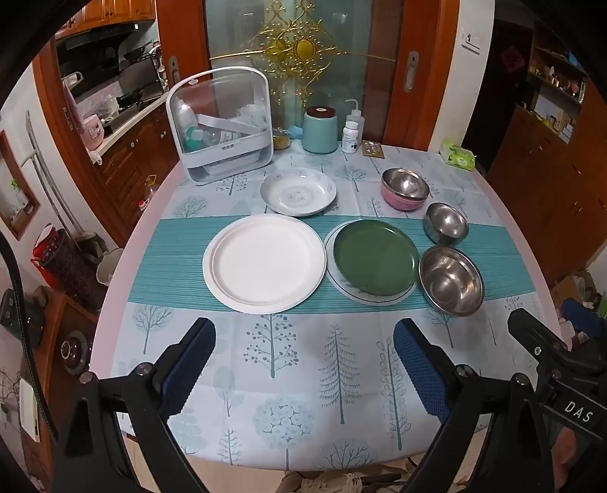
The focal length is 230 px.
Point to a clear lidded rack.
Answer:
(222,125)

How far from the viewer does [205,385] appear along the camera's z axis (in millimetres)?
302

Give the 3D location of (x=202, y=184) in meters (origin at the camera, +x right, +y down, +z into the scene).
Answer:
(-0.276, -0.203, 0.584)

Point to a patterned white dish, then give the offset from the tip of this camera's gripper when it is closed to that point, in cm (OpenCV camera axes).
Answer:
(299, 190), offset (-0.7, -19.9, 43.3)

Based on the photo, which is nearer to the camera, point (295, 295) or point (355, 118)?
point (295, 295)

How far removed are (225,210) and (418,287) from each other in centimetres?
45.6

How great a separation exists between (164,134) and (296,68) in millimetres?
1580

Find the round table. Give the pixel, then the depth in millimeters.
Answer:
(125, 262), 435 millimeters

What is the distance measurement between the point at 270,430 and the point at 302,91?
87.5 centimetres

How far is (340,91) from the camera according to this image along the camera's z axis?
2.088 feet

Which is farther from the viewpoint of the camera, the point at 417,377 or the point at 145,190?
the point at 145,190

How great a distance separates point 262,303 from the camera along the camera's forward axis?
382 millimetres

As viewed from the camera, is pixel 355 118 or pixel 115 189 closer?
pixel 355 118

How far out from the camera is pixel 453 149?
26.62 inches

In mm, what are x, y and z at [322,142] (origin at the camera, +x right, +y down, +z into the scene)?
(61, -348, 645)

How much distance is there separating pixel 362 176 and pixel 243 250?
0.393 meters

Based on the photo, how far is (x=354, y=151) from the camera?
0.685 metres

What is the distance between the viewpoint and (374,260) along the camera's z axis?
0.440 meters

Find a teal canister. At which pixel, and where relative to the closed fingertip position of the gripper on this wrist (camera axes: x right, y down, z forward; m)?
(321, 129), offset (0.056, -0.409, 0.479)

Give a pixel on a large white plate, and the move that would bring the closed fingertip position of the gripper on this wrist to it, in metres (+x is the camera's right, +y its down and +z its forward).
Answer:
(264, 262), offset (-0.069, -0.024, 0.306)

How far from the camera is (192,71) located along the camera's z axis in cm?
51.9

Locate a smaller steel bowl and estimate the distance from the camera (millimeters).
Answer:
[446,223], 466 millimeters

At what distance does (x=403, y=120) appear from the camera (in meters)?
0.683
